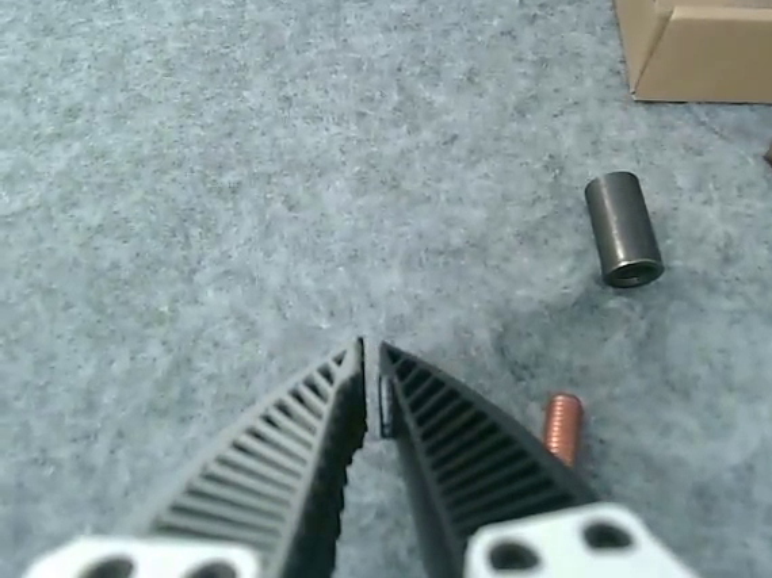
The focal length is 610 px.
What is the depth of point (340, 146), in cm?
19.1
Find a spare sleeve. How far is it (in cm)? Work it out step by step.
Position in the image: (622, 229)
Opposite edges: (608, 173), (636, 286)
Apparent size = √((636 - 608)² + (286 - 173)²) = 116 px
Actual size ≈ 3.5 cm
Distance = focal length × actual size / apparent size = 610 × 3.5 / 116 = 18.4 cm
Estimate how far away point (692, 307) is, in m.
0.17
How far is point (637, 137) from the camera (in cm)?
19.5
